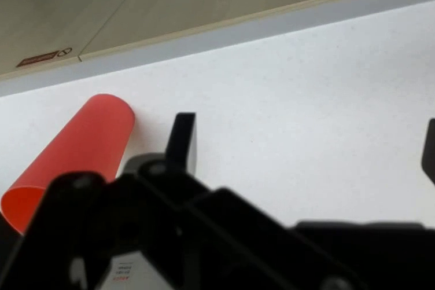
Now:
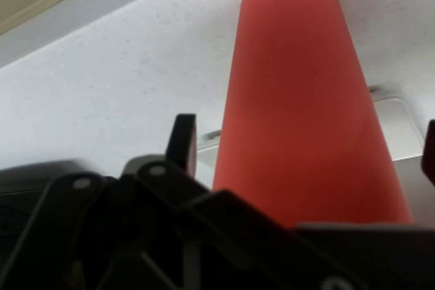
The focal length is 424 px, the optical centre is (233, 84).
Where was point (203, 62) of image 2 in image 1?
hidden
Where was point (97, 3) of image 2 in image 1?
[15, 86]
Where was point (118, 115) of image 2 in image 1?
[10, 157]
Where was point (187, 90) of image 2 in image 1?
hidden
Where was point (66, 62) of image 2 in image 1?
out of view
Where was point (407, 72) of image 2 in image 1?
hidden
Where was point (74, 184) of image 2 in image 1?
on the gripper
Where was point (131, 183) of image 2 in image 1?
on the gripper
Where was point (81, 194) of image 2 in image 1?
on the gripper
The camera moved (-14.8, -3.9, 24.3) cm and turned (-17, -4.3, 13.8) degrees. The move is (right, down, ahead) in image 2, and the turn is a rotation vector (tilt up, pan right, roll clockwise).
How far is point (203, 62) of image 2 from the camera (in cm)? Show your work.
In image 1: hidden, so can't triangulate
Estimated depth ≈ 30.5 cm
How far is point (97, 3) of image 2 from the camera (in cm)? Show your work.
In image 1: (15, 86)
Lens distortion: small
With the camera's turn undone = (15, 86) rotated by (17, 4.3, -13.8) degrees = (40, 9)
Disparity in x = 40 - 97 = -57 px
Pixels from centre = 40 - 233 = -193 px
Depth = (focal length * move right - pixels from centre * move ahead) / disparity = (424 * (-14.8) - (-193) * 24.3) / (-57) = (-6275.2 - (-4689.9)) / (-57) = -1585.3 / (-57) = 27.8 cm
